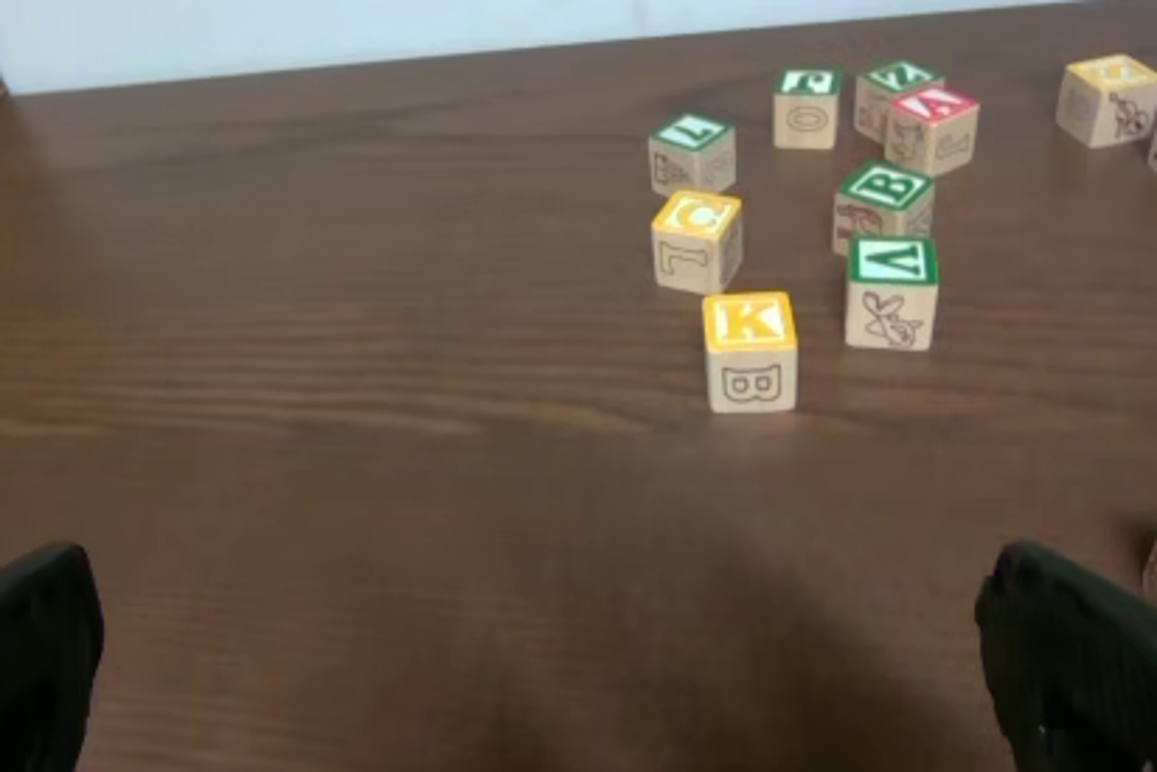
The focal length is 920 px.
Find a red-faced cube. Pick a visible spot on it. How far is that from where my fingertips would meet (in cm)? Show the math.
Where the fingertips would meet: pixel (524, 596), depth ≈ 9.5 cm
Red-faced cube: pixel (933, 116), depth ≈ 40.8 cm
Forward = object depth - fingertip depth = 40.8 - 9.5 = 31.3 cm
Right of the fingertips ≈ 18.0 cm
Down from the fingertips ≈ -10.4 cm
Distance = √(forward² + right² + down²) = √(31.3² + 18.0² + (-10.4)²) = 37.6 cm
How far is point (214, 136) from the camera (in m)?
0.583
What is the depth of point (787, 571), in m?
0.270
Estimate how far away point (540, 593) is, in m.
0.276
